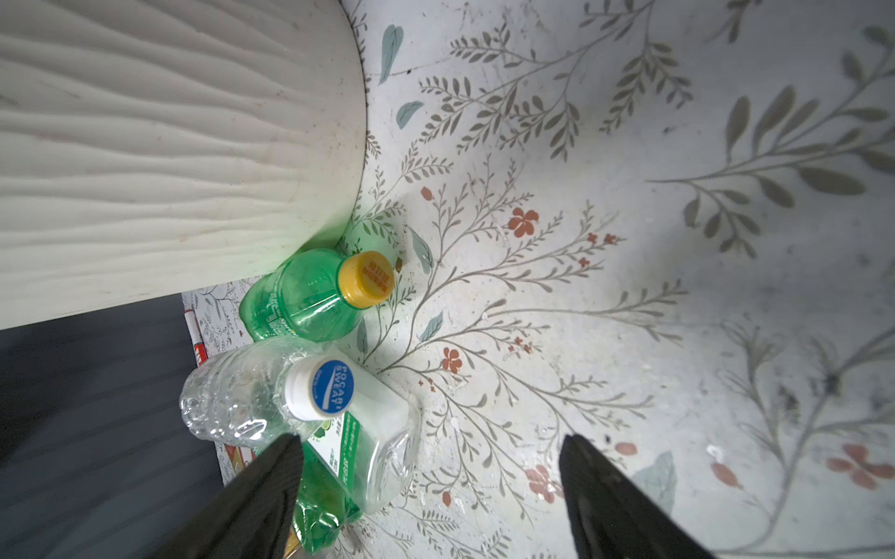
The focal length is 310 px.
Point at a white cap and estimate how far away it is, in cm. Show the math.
Pixel: (318, 391)
Edge pixels: (284, 389), (353, 386)
Apparent size = √((353 - 284)² + (389 - 386)²) = 69 px
True size ≈ 3.4 cm
Depth = focal length · true size / apparent size = 310 · 3.4 / 69 = 15.3 cm
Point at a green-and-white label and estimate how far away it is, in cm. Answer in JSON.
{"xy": [333, 441], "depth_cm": 22.1}
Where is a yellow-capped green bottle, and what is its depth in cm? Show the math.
Pixel: (309, 299)
Edge pixels: (316, 341), (317, 249)
Apparent size = √((317 - 316)² + (341 - 249)²) = 92 px
True size ≈ 5.8 cm
Depth = focal length · true size / apparent size = 310 · 5.8 / 92 = 19.5 cm
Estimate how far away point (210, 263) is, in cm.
18.8
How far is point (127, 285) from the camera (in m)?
0.17
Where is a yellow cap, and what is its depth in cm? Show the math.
Pixel: (365, 272)
Edge pixels: (340, 289), (392, 270)
Apparent size = √((392 - 340)² + (289 - 270)²) = 55 px
True size ≈ 3.2 cm
Depth = focal length · true size / apparent size = 310 · 3.2 / 55 = 18.0 cm
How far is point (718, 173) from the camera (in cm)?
10.5
